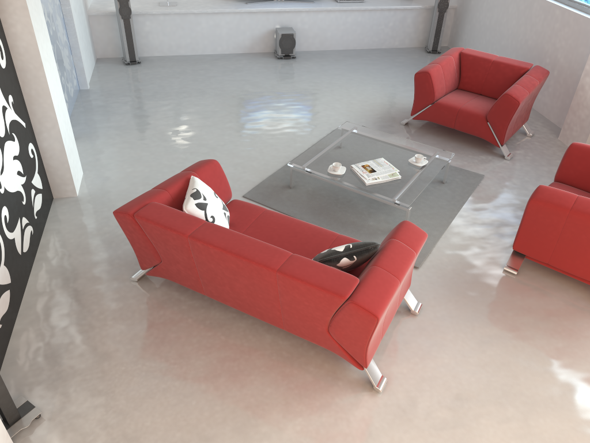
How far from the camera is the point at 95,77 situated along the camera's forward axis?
22.4 ft

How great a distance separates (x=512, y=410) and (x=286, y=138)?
356cm

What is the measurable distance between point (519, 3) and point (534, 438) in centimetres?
565

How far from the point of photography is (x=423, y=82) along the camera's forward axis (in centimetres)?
551

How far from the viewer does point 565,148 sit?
5.60 meters

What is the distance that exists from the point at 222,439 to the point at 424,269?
6.47 feet

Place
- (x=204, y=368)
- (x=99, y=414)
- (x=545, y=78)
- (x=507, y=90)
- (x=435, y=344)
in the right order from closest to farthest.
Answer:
(x=99, y=414) → (x=204, y=368) → (x=435, y=344) → (x=507, y=90) → (x=545, y=78)

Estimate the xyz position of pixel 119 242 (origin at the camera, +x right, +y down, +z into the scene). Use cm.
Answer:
(-139, 17, 405)

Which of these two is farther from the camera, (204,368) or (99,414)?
(204,368)

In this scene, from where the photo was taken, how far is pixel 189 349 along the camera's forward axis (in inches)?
127

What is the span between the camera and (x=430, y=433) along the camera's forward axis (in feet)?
9.20

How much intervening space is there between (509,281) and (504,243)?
0.47m

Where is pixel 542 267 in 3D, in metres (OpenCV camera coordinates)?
(1.92, 0.36, 3.96)

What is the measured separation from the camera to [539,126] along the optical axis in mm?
6039

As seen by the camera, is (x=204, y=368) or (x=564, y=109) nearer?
(x=204, y=368)

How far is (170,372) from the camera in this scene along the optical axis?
3.07 meters

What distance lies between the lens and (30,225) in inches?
151

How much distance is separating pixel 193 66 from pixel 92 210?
142 inches

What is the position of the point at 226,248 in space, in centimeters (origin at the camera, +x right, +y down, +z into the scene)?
(-39, 15, 288)

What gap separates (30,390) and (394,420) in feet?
6.85

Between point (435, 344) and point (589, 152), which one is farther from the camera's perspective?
point (589, 152)

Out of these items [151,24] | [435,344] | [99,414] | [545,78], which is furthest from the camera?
[151,24]

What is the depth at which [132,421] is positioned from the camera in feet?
9.20
